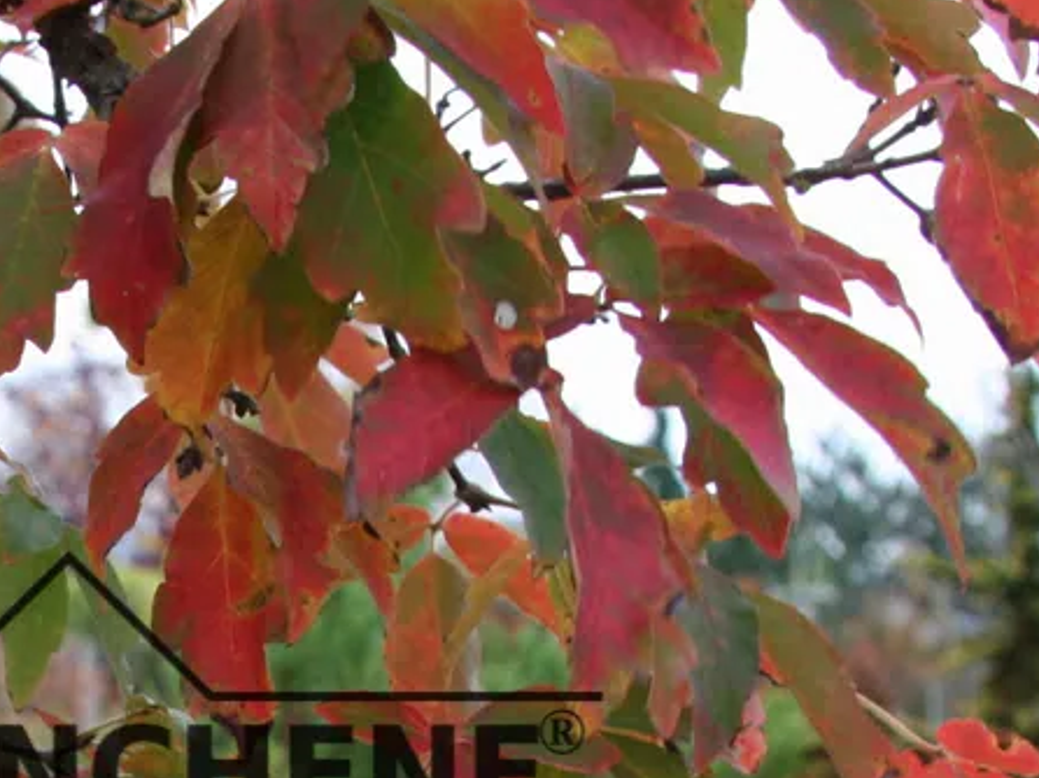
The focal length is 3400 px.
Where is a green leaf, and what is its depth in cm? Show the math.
Position in the image: (387, 208)
Opposite edges: (373, 64), (401, 329)
Apparent span = sqrt((401 - 373)**2 + (329 - 64)**2) = 266 px
Real span ~ 4.2 cm
Depth = focal length * real span / apparent span = 3400 * 4.2 / 266 = 53.7 cm
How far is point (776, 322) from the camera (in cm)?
55.8
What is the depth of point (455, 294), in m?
0.537
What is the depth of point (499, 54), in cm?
53.1
